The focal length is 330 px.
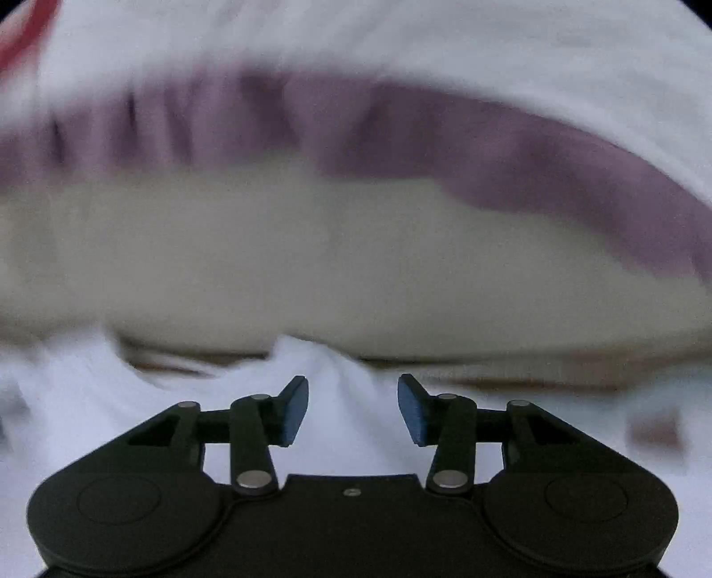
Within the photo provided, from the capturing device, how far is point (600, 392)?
20.2 centimetres

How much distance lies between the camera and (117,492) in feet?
0.143

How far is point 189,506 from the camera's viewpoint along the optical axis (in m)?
0.045

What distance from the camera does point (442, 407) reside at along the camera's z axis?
0.095 meters

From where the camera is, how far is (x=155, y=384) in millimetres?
235

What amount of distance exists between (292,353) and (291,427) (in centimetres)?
14.1

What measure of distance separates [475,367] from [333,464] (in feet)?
0.403

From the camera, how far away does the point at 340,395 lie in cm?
22.1

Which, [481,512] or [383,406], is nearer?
[481,512]

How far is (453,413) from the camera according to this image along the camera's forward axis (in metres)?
0.085

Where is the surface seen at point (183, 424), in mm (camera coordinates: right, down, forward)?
(-45, 31, 77)

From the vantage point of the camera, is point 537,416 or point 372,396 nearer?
point 537,416

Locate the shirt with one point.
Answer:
[329,369]

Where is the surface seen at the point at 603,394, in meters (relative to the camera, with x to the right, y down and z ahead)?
(0.203, 0.069, 0.200)

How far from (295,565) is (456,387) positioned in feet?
0.671

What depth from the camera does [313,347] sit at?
0.238m

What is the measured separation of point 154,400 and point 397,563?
250 mm

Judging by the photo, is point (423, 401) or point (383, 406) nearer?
point (423, 401)
